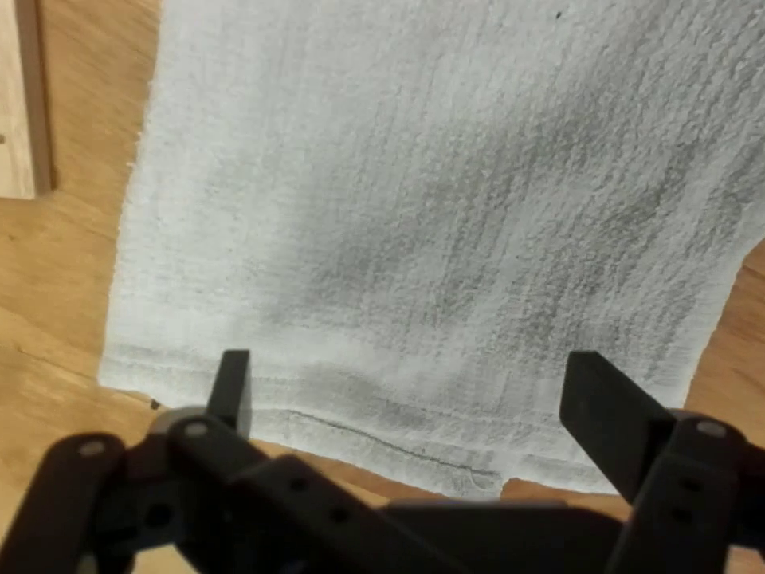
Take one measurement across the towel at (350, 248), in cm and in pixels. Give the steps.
Physical size: about 22.1 cm
Endpoints: (117, 248), (751, 248)
Size in the image = 751 - 117 = 634 px
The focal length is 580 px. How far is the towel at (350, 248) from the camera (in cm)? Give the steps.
Distance from the camera = focal length * physical size / size in the image = 580 * 22.1 / 634 = 20.2 cm
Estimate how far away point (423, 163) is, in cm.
18.8
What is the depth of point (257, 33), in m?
0.18
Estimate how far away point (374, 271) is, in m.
0.21
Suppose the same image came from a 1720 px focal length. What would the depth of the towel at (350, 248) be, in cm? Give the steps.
Distance from the camera = focal length * physical size / size in the image = 1720 * 22.1 / 634 = 60.0 cm
